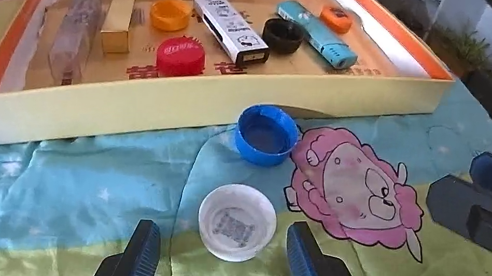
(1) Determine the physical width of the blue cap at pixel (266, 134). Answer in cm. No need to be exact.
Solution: 3
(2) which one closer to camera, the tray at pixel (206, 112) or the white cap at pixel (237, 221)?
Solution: white cap
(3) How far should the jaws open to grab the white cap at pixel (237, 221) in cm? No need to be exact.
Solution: 3
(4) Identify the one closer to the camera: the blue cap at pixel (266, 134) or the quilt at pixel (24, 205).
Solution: quilt
